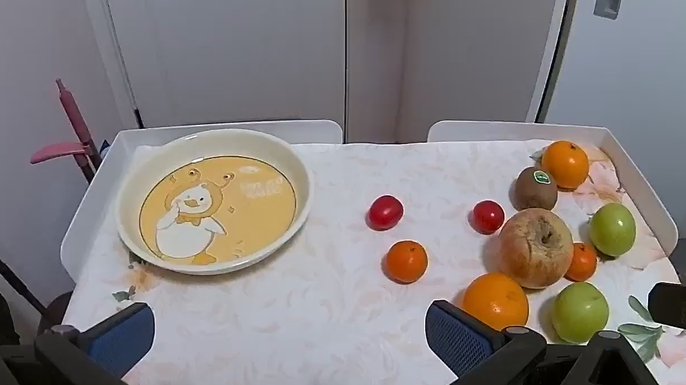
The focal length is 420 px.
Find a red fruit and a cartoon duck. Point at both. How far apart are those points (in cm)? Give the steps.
Red fruit: at (384, 213), depth ≈ 39.2 cm
Cartoon duck: at (186, 230), depth ≈ 40.9 cm
Difference across the image ≈ 19.2 cm
Depth difference = 40.9 − 39.2 = 1.7 cm
Distance = √(difference across the image² + depth difference²) = √(19.2² + 1.7²) = 19.3 cm
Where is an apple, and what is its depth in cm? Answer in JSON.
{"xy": [535, 241], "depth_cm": 31.1}
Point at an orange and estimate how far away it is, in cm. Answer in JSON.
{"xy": [494, 299], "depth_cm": 29.0}
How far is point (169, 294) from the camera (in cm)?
36.2
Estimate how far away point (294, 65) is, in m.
1.343
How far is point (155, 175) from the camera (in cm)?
45.6
